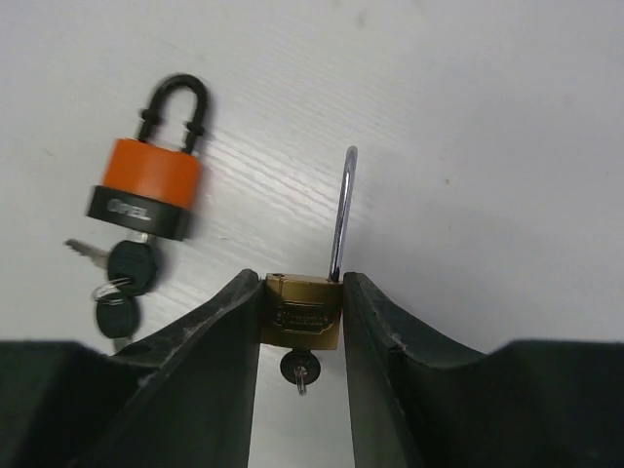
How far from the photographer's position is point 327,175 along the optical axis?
19.6cm

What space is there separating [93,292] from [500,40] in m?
0.25

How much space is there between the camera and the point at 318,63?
0.648ft

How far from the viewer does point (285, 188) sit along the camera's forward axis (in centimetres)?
19.7

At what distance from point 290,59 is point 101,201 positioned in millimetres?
117

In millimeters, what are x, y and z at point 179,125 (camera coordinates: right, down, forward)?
(-68, -56, 201)

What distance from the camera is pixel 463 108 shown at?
7.57 inches

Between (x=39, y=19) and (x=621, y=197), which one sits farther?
(x=39, y=19)

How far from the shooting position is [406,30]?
0.640ft

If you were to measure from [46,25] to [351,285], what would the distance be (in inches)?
8.66

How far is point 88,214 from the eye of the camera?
7.15 inches

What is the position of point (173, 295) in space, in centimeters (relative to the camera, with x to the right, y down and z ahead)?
(-7.1, 3.4, 19.9)

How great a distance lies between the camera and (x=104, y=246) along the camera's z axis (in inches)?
7.95

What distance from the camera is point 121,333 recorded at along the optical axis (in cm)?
19.6

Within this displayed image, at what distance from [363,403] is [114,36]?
0.718 feet

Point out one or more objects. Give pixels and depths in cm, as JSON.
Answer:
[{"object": "brass padlock", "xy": [302, 315], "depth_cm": 14.0}, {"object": "black-headed key", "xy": [300, 369], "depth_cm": 14.2}]
